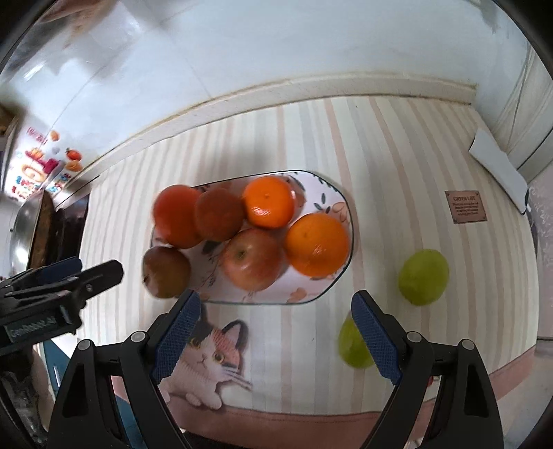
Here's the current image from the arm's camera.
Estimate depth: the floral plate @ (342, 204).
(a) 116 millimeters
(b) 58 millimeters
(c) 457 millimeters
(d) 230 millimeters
(d)

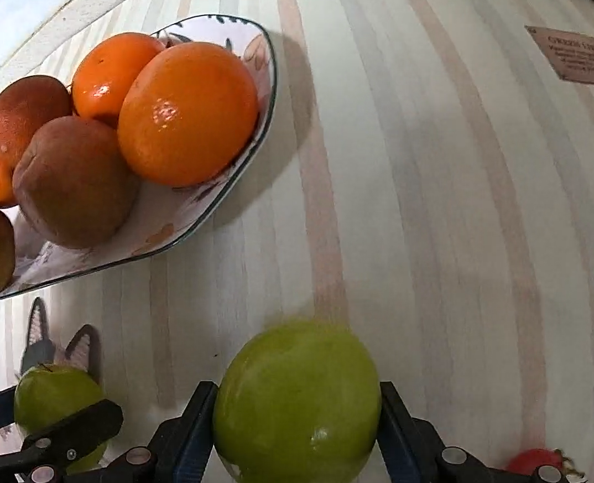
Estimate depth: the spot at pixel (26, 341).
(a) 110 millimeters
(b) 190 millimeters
(b)

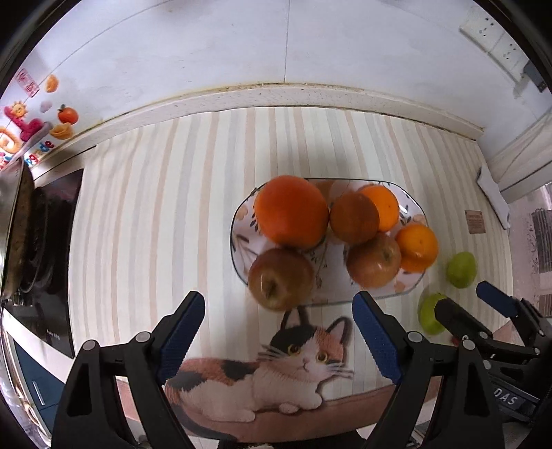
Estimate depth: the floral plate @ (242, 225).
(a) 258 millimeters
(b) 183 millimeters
(a)

